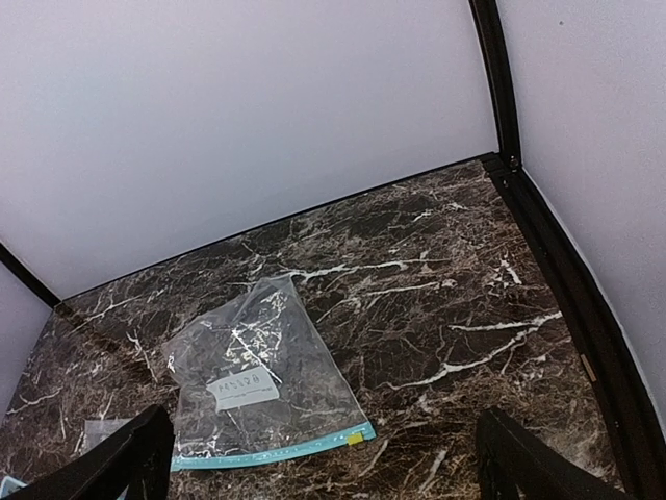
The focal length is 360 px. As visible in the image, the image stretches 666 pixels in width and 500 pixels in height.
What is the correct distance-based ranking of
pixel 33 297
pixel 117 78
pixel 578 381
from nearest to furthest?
1. pixel 578 381
2. pixel 117 78
3. pixel 33 297

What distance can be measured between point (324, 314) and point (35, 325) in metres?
0.893

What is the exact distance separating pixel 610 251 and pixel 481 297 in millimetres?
149

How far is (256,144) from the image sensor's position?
541 millimetres

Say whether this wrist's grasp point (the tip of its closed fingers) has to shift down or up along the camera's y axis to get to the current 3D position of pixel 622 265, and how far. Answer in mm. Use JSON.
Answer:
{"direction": "up", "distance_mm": 39}

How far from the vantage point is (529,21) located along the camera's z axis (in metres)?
0.294

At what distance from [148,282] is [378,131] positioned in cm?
51.6

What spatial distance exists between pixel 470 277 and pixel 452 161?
0.834 ft

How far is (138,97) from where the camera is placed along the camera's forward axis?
0.482 metres

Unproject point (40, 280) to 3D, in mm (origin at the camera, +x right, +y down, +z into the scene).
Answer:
(-823, 86, 809)

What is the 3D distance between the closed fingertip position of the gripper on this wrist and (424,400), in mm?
241

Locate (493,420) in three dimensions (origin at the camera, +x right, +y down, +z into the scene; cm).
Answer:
(4.8, 4.7, 8.4)

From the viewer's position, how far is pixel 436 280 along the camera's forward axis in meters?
0.388

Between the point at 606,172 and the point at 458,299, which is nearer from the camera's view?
the point at 606,172

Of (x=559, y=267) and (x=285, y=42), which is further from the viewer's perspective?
(x=285, y=42)

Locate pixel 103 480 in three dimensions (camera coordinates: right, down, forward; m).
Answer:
(-0.048, 0.050, 0.057)

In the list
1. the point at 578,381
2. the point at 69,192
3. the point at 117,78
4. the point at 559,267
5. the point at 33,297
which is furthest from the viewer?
the point at 33,297

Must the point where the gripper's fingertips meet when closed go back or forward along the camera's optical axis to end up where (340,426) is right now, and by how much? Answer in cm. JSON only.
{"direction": "forward", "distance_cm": 22.1}

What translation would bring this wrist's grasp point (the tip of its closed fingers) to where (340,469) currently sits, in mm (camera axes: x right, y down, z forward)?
(16, 146, 189)

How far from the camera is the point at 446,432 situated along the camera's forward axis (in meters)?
0.269

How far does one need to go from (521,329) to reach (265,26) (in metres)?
0.481

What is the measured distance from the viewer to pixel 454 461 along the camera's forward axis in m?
0.248

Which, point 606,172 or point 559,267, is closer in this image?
point 606,172

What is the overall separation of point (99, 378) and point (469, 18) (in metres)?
0.810

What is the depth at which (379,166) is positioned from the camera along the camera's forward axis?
1.839ft

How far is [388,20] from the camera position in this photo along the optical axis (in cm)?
40.5

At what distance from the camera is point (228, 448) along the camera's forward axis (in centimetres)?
33.9
